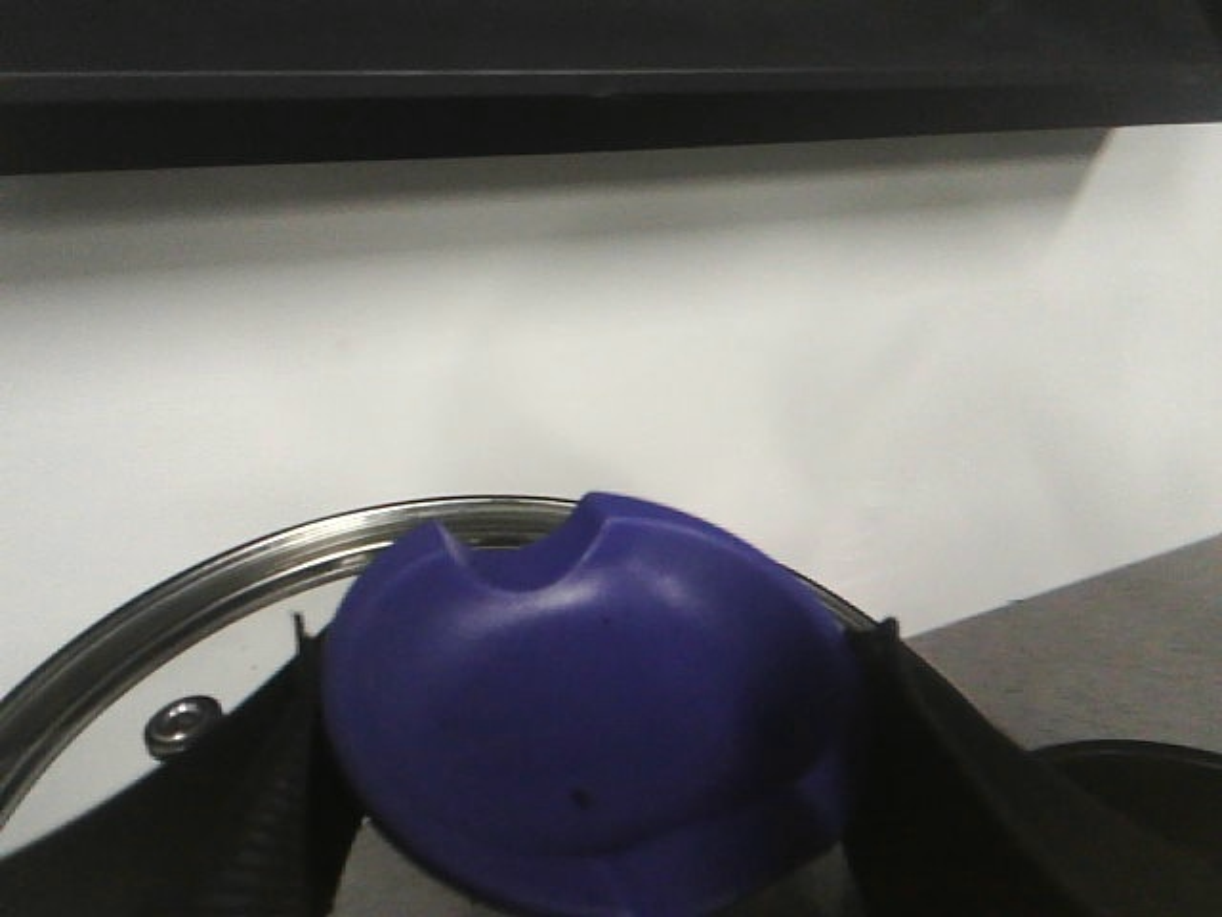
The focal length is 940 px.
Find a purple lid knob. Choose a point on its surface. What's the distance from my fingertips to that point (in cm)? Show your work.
Where the fingertips would meet: at (608, 688), depth ≈ 11.6 cm
Purple lid knob: at (596, 717), depth ≈ 10.3 cm
Ahead = object depth - fingertip depth = 10.3 - 11.6 = -1.3 cm
Right of the fingertips ≈ -0.1 cm
Down from the fingertips ≈ -0.1 cm
Distance = √(ahead² + right² + down²) = √((-1.3)² + (-0.1)² + (-0.1)²) = 1.3 cm
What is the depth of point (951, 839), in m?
0.093
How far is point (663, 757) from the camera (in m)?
0.101
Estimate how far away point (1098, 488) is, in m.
0.591
